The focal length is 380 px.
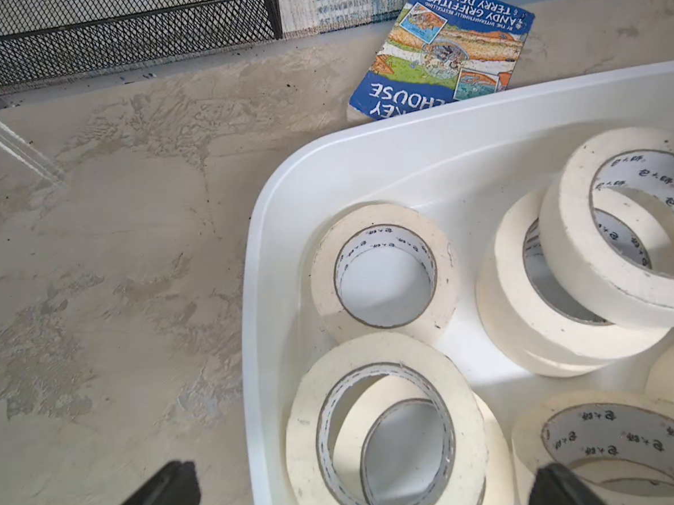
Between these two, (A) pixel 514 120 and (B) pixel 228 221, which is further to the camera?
(B) pixel 228 221

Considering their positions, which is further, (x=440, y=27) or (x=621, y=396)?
(x=440, y=27)

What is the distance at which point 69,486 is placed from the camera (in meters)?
0.304

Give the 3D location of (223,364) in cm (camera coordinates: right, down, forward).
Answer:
(-9.1, 8.6, 32.1)

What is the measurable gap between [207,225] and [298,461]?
0.232 metres

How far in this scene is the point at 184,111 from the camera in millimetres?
442

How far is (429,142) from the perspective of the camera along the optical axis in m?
0.294

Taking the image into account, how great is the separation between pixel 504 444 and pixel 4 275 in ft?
1.494

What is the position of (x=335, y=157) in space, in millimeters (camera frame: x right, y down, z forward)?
(1, -66, 289)

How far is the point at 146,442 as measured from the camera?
30.7 cm

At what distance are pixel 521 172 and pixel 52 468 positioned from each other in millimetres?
442

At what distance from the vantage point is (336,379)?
23.1 centimetres

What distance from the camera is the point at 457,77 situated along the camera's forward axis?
367mm

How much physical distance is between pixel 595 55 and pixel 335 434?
43.5 centimetres

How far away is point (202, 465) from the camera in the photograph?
0.960ft

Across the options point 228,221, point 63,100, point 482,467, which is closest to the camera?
point 482,467

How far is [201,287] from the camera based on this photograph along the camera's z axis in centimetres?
35.2

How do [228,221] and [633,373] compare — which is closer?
[633,373]

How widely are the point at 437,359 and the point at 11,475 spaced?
0.338m

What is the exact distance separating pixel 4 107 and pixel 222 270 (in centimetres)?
35.1

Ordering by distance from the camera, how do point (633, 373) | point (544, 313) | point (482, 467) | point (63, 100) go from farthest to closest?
1. point (63, 100)
2. point (633, 373)
3. point (544, 313)
4. point (482, 467)

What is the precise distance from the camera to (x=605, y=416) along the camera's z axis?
0.751 feet

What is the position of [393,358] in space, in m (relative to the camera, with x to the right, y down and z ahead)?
(0.036, 0.061, 0.230)
